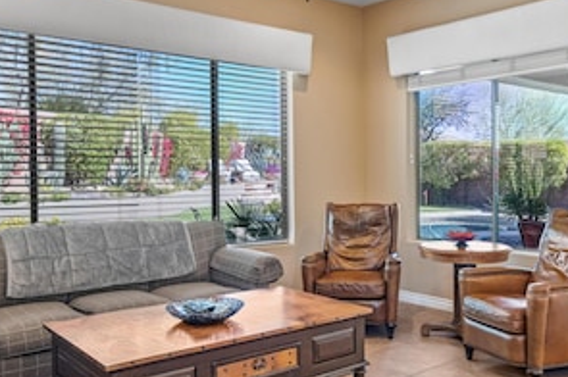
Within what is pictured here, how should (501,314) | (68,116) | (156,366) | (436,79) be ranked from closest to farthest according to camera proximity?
(156,366) → (501,314) → (68,116) → (436,79)

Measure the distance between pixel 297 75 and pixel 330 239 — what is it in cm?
162

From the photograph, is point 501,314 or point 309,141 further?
point 309,141

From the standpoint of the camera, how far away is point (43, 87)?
432 centimetres

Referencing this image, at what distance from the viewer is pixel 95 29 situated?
4.40 metres

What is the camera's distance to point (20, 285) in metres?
3.74

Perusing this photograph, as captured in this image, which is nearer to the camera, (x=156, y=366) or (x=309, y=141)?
(x=156, y=366)

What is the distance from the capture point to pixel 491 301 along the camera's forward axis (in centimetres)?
378

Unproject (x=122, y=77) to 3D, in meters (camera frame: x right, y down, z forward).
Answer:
(-1.22, -0.83, 4.69)

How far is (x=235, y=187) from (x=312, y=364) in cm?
262

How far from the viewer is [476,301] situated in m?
3.87

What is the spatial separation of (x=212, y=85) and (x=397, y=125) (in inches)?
74.4

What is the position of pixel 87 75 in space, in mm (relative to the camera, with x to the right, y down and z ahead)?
(-1429, -813, 4526)

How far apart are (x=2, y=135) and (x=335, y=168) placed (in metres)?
3.02

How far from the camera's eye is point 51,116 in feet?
14.2

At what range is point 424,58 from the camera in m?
5.42

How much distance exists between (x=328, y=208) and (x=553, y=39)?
2232 mm

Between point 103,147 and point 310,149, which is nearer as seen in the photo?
point 103,147

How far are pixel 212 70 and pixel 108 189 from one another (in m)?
1.39

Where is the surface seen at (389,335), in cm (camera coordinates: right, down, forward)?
(84, 116, 456)

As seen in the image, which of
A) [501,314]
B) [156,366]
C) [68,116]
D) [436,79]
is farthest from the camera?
[436,79]

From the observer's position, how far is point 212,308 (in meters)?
2.92

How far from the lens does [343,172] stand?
603cm
